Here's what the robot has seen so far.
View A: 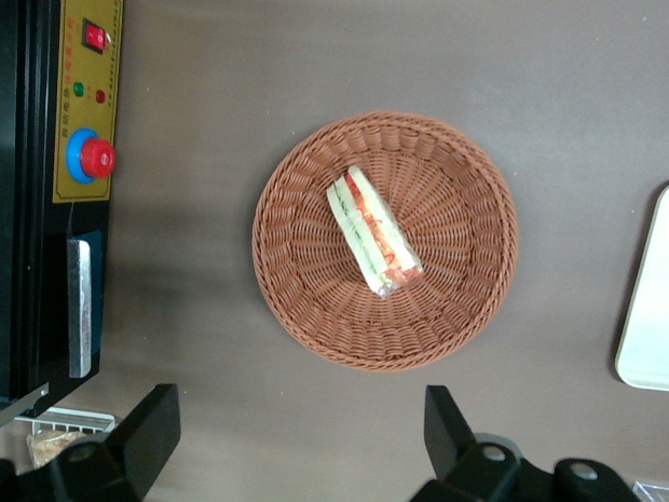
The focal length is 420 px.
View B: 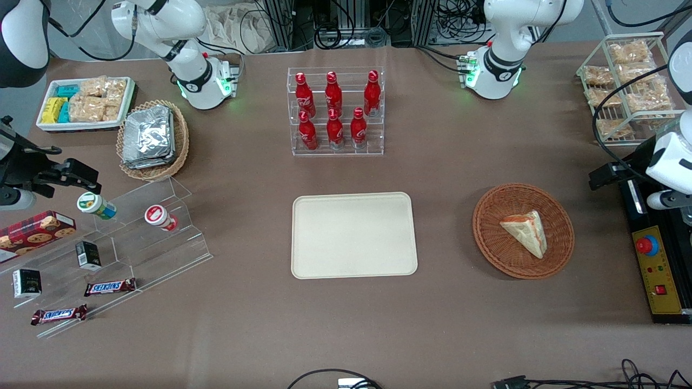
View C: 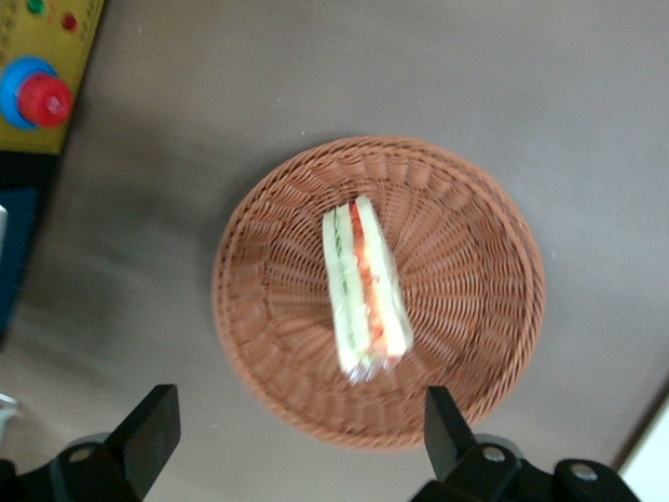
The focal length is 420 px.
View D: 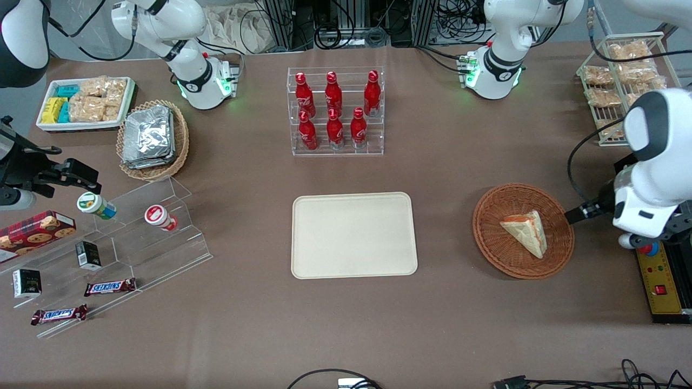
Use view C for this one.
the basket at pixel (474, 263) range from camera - 396mm
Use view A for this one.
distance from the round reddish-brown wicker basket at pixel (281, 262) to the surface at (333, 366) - 163mm
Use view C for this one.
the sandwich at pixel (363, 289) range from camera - 327mm
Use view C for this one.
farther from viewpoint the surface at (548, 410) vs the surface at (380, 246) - the surface at (548, 410)
